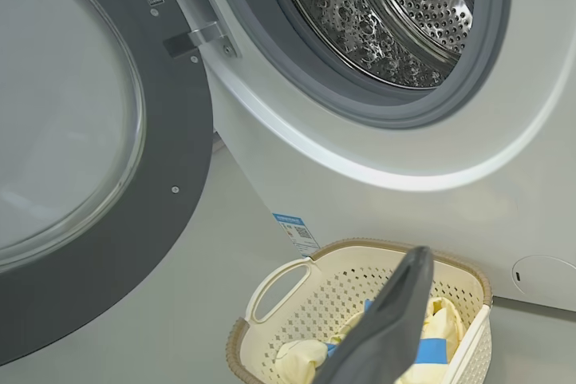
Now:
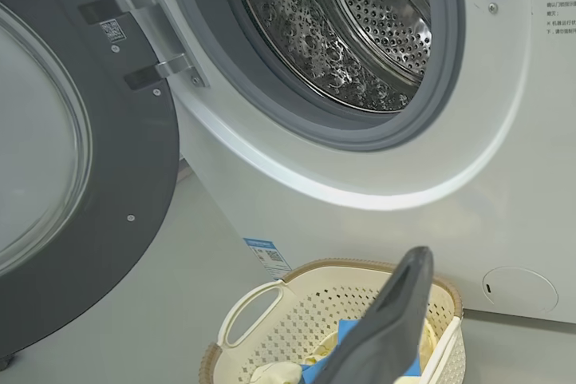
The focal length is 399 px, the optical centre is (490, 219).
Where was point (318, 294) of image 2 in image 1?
[345, 273]
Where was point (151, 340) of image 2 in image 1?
[182, 310]
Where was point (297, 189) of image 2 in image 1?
[327, 166]
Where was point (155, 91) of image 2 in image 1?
[193, 58]
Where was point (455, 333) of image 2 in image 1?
[483, 321]
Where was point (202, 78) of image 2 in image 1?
[234, 48]
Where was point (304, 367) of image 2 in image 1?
[329, 346]
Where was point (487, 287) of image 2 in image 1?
[517, 275]
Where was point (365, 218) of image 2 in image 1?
[395, 198]
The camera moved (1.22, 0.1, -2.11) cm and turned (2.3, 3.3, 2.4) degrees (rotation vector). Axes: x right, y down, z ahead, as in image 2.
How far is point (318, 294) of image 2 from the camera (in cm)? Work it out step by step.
In image 1: (345, 273)
Lens distortion: small
With the camera's turn undone = (345, 273) rotated by (-2.3, -3.3, -2.4) degrees = (320, 298)
Shift in y = 298 − 294 = 4 px, too small to triangulate
Depth by eye ≈ 56.4 cm
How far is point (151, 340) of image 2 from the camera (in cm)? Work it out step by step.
In image 1: (182, 310)
Lens distortion: too large to triangulate
Depth by eye ≈ 66.3 cm
